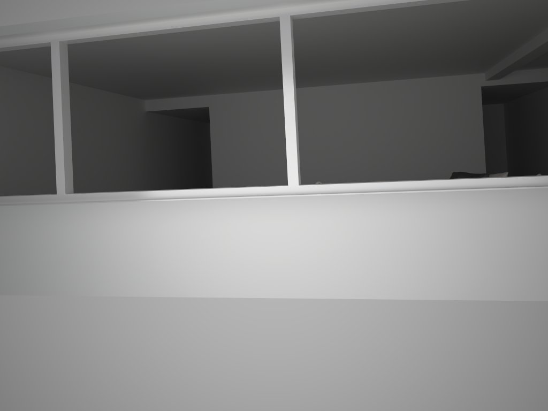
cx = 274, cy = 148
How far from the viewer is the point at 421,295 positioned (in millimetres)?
3616

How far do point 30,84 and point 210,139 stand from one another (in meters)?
7.41

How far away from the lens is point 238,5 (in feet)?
12.9

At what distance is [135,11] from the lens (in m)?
4.12

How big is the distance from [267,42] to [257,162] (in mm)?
4188

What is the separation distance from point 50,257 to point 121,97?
5.15m

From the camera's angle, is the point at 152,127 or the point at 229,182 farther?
the point at 152,127

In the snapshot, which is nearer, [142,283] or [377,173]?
[142,283]

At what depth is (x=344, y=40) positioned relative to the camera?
563 centimetres

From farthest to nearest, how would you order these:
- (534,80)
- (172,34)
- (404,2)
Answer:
(534,80)
(172,34)
(404,2)

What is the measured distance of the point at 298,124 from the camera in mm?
9248

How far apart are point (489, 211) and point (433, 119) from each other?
5479 mm

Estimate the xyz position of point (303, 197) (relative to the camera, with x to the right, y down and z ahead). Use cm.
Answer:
(24, 39, 381)

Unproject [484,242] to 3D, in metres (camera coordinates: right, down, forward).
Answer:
(1.58, 0.70, 3.53)

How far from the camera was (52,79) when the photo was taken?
155 inches

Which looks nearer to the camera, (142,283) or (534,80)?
(142,283)

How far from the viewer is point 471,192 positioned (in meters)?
3.55

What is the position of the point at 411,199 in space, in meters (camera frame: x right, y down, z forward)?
(1.06, 0.39, 3.64)

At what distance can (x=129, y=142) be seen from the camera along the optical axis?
30.1ft

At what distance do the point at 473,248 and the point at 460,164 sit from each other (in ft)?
17.9

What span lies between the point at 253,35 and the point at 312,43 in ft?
2.73

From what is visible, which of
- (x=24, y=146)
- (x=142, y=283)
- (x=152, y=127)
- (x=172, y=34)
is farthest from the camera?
(x=152, y=127)

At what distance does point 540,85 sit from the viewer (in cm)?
885
